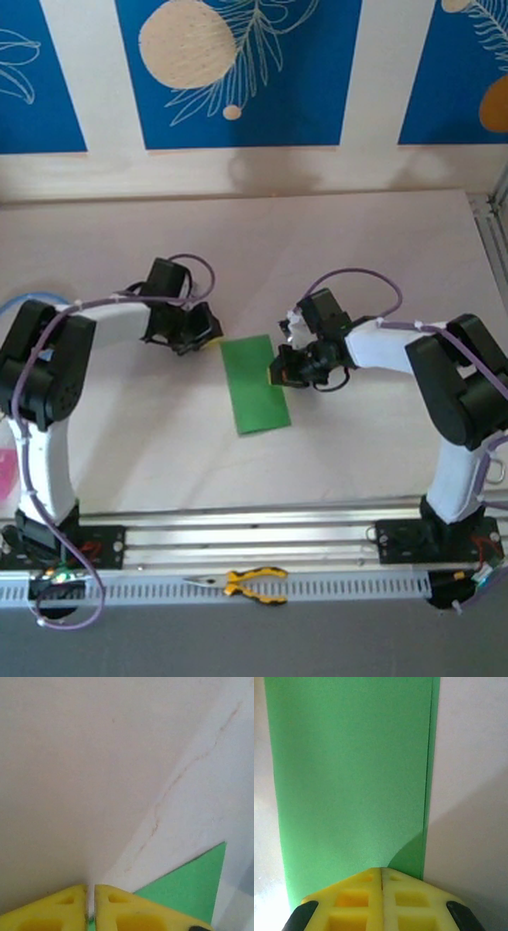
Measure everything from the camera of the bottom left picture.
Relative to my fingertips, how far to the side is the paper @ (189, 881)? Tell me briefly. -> Probably 4.9 centimetres to the right.
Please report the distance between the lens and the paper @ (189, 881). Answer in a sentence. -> I'd say 13.9 centimetres.
